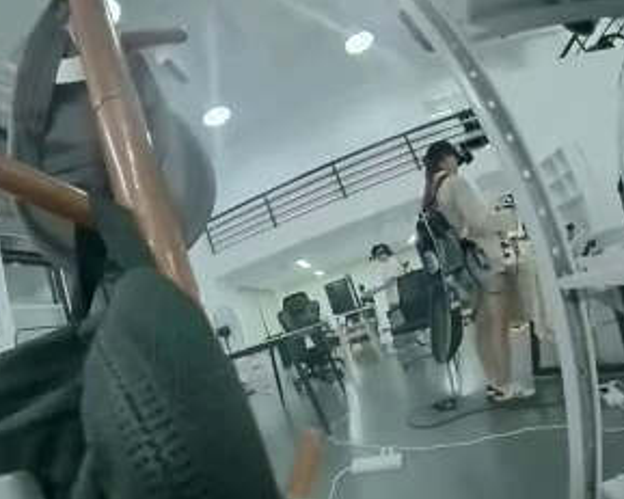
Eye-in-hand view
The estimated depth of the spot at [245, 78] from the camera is 5.073 metres.
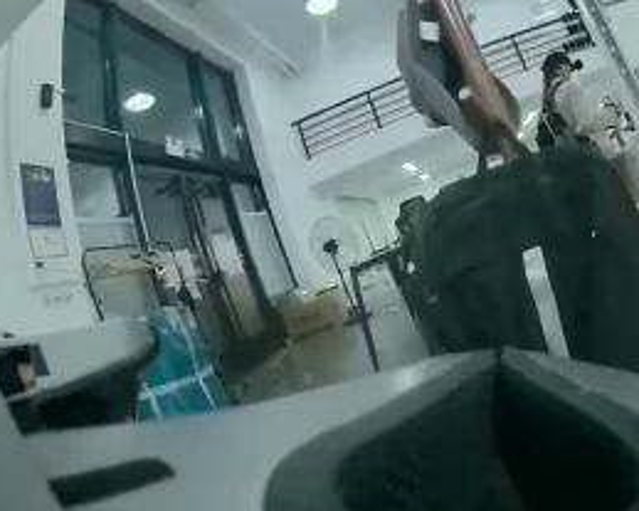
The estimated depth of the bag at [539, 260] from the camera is 0.367 metres.
